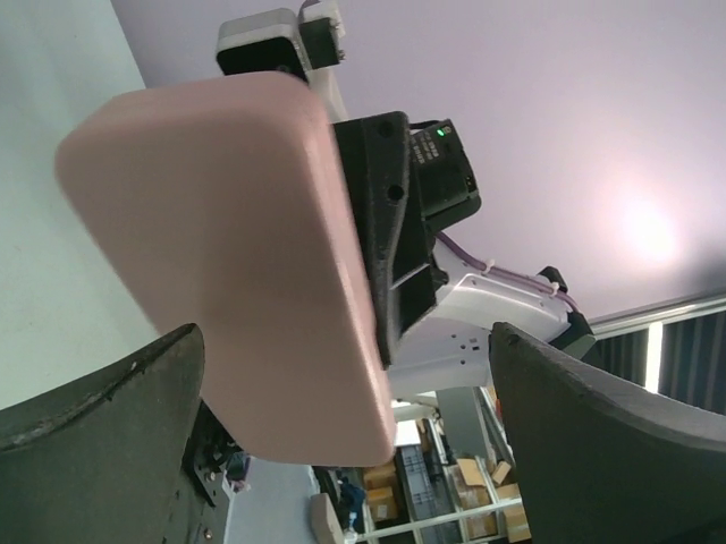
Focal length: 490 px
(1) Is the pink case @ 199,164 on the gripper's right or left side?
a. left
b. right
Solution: a.
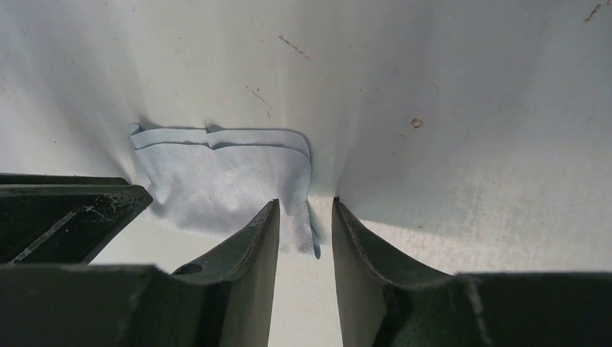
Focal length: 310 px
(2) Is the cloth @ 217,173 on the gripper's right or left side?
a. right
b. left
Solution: b.
